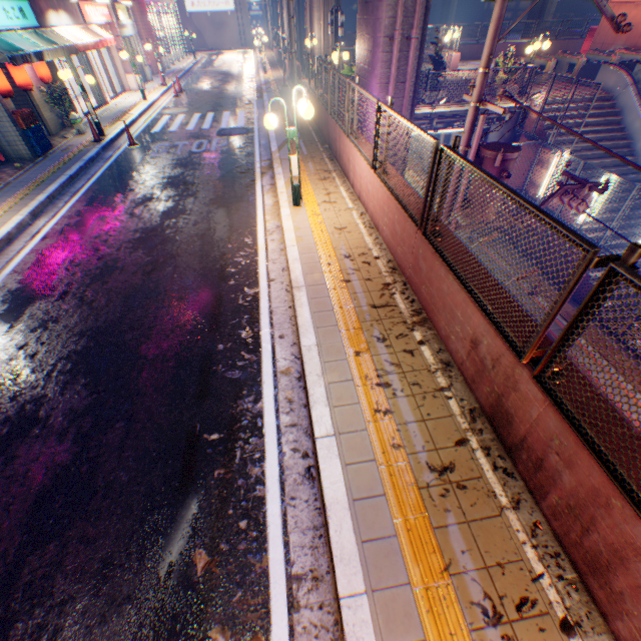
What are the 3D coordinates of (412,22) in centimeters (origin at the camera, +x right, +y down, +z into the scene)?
(277, -899, 967)

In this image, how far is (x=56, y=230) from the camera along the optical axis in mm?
7758

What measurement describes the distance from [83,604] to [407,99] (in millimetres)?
13586

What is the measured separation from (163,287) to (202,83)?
25.4 metres

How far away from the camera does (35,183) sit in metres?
9.45

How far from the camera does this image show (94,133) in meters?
12.3

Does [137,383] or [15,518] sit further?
[137,383]

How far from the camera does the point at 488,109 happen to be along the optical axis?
6312 millimetres

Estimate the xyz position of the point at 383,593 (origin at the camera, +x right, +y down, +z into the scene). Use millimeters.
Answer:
(512, 2232, 2621)

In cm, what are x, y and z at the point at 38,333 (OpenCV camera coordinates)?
(-460, 20, 523)

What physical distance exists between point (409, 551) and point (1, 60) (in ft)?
51.0

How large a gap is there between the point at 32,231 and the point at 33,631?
27.2 ft

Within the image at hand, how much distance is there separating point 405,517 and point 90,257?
756 cm

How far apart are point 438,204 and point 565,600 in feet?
13.9

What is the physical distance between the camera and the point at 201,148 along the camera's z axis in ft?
40.1

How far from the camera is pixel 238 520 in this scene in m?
3.21

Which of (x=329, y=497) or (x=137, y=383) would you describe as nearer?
(x=329, y=497)

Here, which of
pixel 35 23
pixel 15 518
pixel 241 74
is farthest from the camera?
pixel 241 74

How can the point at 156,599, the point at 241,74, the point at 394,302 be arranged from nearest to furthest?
the point at 156,599 → the point at 394,302 → the point at 241,74

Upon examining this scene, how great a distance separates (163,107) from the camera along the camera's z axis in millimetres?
17969

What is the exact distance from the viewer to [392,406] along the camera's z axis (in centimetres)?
386

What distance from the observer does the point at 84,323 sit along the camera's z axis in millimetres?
5371
